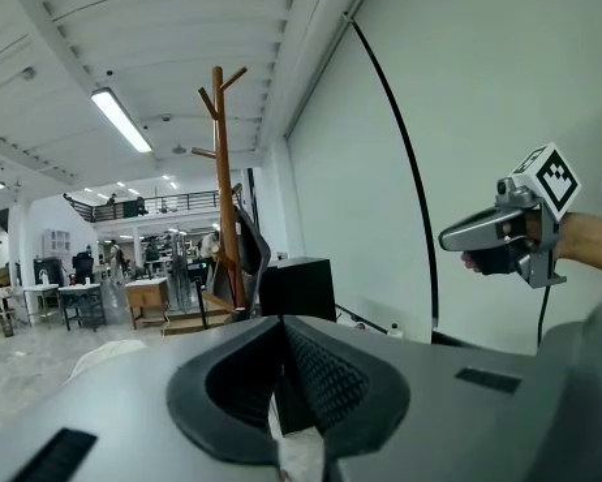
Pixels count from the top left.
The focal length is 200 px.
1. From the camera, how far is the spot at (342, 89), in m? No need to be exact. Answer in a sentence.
In this image, the depth of the spot at (342, 89) is roughly 1.2 m.
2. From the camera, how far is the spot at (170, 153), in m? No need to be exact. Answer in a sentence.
In this image, the depth of the spot at (170, 153) is roughly 2.7 m.
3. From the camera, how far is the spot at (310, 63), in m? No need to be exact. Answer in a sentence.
In this image, the depth of the spot at (310, 63) is roughly 1.3 m.
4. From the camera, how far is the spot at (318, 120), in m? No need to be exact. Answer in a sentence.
In this image, the depth of the spot at (318, 120) is roughly 1.7 m.
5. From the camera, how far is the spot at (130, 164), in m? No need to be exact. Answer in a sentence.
In this image, the depth of the spot at (130, 164) is roughly 2.7 m.
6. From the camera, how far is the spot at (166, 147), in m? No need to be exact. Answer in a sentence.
In this image, the depth of the spot at (166, 147) is roughly 2.5 m.
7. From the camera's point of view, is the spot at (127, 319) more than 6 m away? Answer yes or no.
No.
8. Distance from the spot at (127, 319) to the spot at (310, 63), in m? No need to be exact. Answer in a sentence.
As the crow flies, the spot at (310, 63) to the spot at (127, 319) is 4.7 m.
